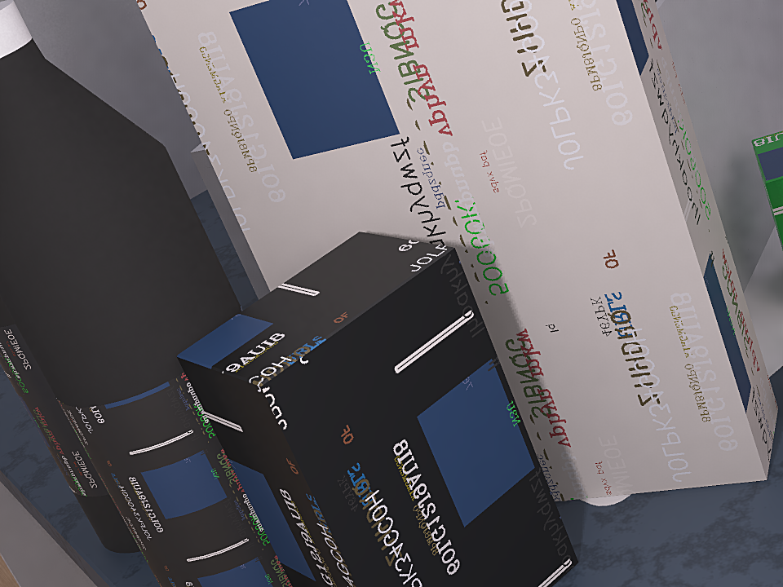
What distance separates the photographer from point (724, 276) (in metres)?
0.621

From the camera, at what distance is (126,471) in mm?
593

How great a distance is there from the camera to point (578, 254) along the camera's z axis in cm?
60.0

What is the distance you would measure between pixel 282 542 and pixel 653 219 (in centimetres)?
20.5

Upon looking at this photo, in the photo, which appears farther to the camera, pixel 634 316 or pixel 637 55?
pixel 634 316

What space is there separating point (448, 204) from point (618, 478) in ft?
0.511

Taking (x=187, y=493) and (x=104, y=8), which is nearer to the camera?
(x=187, y=493)

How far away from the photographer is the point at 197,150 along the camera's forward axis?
799mm

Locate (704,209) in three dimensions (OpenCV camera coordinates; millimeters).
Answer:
(135, -36, 607)

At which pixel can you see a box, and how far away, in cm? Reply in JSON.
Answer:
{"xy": [380, 427], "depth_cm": 55.2}

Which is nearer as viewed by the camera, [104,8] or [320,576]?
[320,576]

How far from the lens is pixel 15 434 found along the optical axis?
0.981 m

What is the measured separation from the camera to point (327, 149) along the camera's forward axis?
2.009 ft

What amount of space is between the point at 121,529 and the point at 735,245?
371mm

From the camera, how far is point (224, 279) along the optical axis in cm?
60.1

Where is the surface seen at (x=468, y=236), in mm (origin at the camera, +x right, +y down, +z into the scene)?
(33, -25, 613)

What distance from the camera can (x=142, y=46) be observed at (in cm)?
125.4
